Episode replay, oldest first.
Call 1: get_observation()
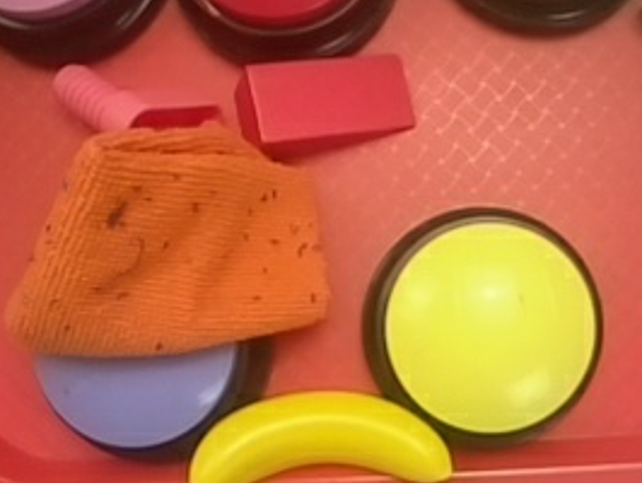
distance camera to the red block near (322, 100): 30 centimeters
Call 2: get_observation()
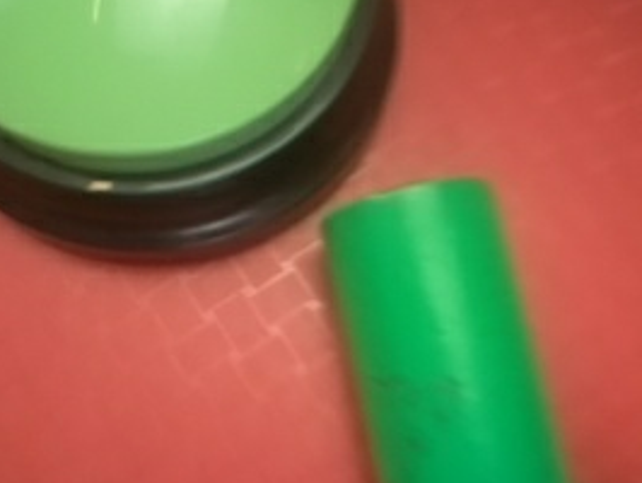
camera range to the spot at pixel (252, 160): 13 centimeters
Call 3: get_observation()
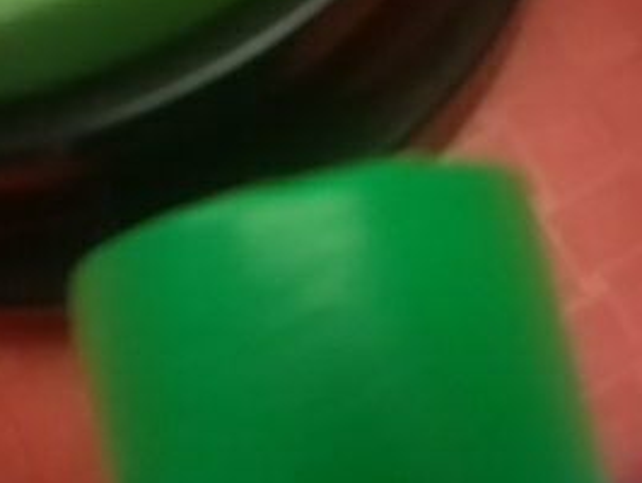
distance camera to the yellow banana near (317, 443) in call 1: 28 centimeters
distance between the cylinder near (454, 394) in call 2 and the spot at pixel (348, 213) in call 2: 3 centimeters
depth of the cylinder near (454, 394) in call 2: 11 centimeters
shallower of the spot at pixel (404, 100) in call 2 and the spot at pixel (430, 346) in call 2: the spot at pixel (430, 346) in call 2
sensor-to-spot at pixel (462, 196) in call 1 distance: 30 centimeters
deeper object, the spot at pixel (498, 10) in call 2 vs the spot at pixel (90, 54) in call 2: the spot at pixel (498, 10) in call 2
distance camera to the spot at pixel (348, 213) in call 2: 12 centimeters
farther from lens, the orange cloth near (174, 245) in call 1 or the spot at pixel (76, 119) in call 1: the spot at pixel (76, 119) in call 1
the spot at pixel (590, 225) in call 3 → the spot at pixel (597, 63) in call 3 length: 2 centimeters
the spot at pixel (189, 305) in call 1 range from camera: 25 centimeters
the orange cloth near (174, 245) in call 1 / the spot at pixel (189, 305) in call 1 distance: 2 centimeters
